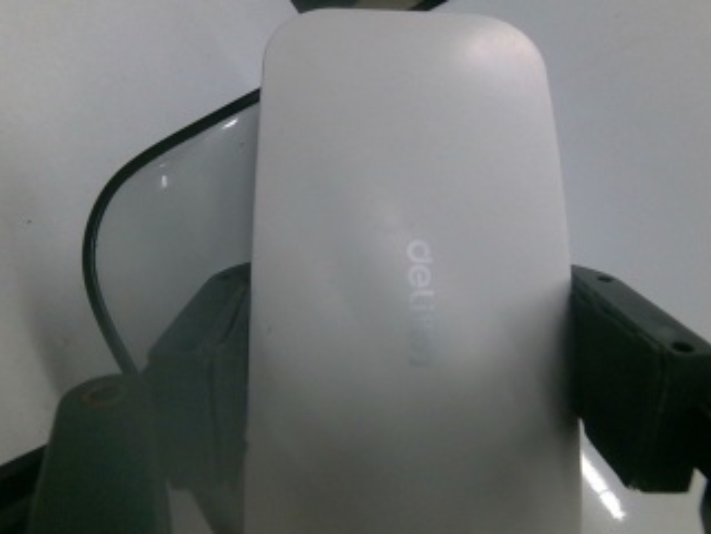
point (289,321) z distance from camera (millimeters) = 80
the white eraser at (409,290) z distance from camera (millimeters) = 80
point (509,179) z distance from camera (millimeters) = 85
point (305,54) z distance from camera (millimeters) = 88
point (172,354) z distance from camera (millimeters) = 65
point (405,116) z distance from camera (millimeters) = 86
